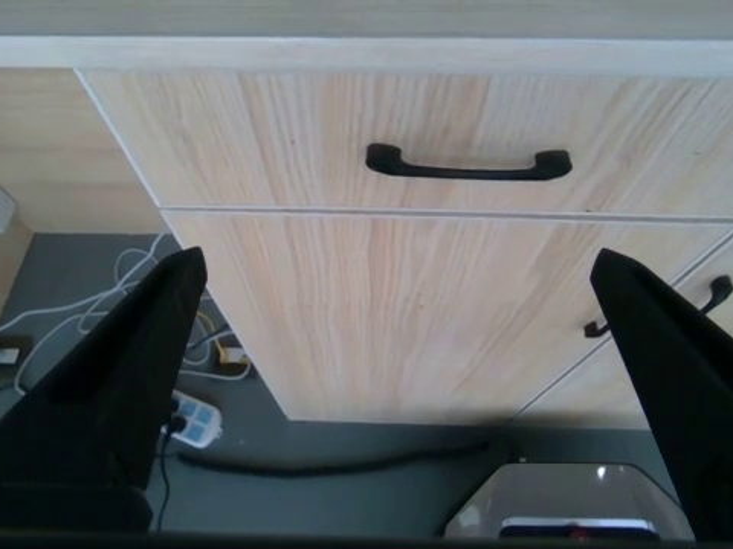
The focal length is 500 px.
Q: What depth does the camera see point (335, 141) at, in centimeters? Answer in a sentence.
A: The distance between the lens and point (335, 141) is 30.9 centimeters.
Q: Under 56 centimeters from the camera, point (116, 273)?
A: No.
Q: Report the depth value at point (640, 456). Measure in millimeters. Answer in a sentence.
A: The range from the camera to point (640, 456) is 1020 millimeters.
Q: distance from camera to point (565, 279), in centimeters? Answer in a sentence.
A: Point (565, 279) is at a depth of 46.0 centimeters.
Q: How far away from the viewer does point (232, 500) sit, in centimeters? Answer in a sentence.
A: The distance between the lens and point (232, 500) is 96.1 centimeters.
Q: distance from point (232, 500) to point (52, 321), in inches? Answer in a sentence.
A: The distance of point (232, 500) from point (52, 321) is about 22.2 inches.
